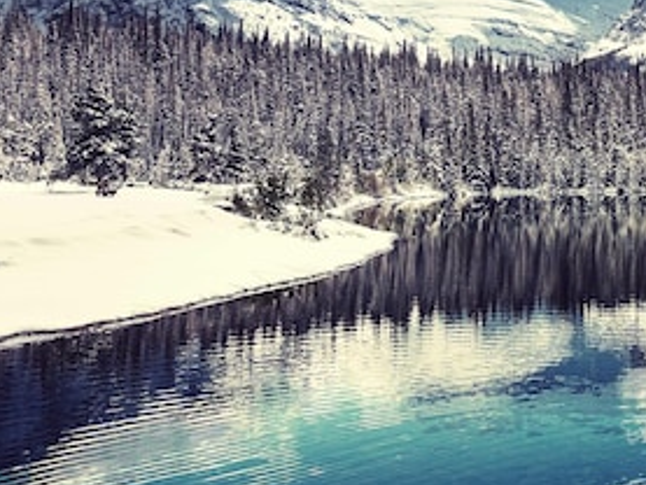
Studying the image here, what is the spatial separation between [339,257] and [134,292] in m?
23.3

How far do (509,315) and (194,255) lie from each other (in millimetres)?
21752

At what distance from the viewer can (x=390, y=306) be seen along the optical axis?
4731 cm

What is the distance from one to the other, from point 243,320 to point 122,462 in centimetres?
2054

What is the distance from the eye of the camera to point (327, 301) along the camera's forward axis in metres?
48.4

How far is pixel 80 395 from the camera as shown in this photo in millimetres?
28144

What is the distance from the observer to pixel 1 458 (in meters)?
22.5

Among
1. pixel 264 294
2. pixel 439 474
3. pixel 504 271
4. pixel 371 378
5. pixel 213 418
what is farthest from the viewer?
pixel 504 271

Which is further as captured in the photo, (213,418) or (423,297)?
(423,297)

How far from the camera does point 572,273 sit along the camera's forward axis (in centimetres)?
6141

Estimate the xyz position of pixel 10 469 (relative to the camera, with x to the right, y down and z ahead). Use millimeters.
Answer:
(-7162, 5226, 21624)

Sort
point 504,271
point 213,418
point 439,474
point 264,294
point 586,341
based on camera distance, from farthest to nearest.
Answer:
point 504,271, point 264,294, point 586,341, point 213,418, point 439,474

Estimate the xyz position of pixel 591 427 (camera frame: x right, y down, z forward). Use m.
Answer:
(7.49, 5.17, 25.11)

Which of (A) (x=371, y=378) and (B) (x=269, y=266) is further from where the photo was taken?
(B) (x=269, y=266)

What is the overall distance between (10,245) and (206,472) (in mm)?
31411

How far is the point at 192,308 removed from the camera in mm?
45052

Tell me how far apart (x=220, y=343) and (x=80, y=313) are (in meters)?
7.78

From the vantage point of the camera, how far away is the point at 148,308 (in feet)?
143

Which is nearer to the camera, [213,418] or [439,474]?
[439,474]

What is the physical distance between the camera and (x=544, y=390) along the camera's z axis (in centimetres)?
2959

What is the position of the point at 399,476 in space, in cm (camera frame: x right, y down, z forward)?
(181, 544, 2122)

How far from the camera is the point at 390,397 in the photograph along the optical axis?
28914 mm

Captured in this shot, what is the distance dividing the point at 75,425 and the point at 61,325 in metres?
14.6
